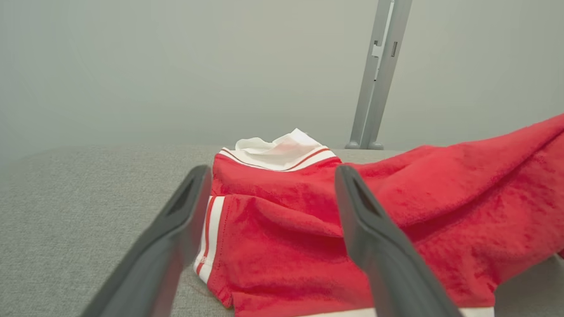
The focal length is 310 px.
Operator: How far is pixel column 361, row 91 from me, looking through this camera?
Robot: about 32 inches
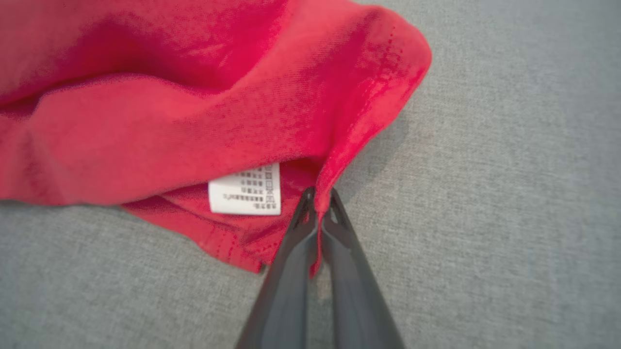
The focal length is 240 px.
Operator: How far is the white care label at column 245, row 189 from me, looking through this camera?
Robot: about 4 inches
